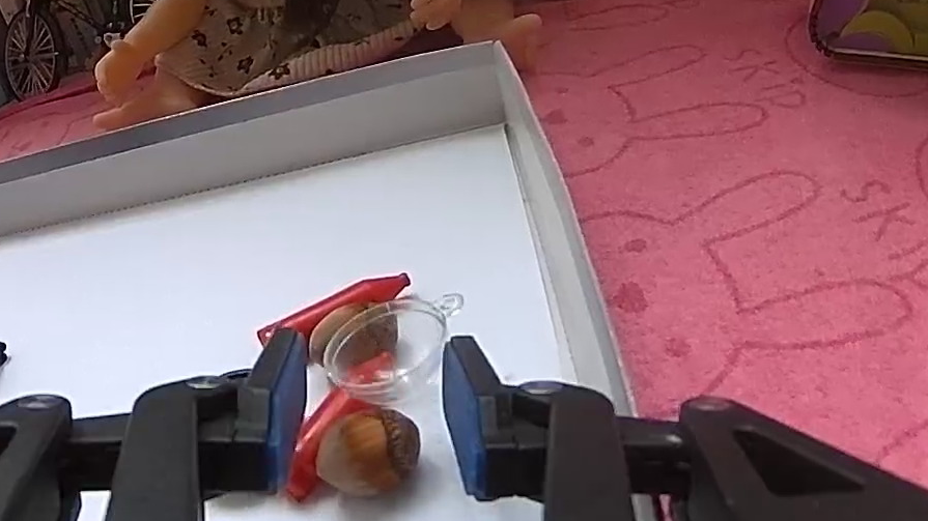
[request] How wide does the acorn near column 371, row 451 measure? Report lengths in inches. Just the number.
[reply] 0.9
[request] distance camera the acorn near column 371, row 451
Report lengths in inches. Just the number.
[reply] 6.4
